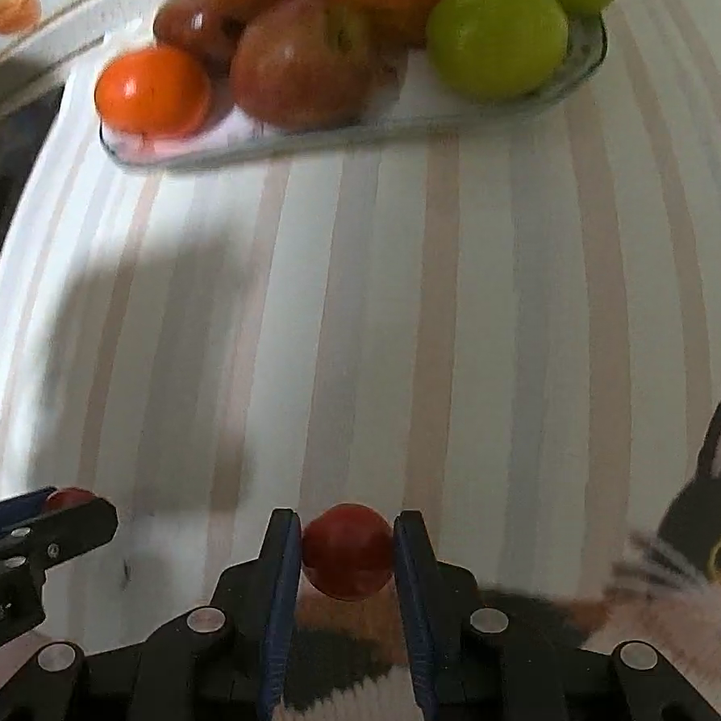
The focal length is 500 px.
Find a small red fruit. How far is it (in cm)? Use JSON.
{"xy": [350, 539], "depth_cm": 11.8}
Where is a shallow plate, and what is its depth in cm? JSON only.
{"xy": [418, 106], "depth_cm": 19.7}
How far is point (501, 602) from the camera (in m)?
0.157
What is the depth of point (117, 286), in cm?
24.0
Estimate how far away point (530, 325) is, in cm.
17.4
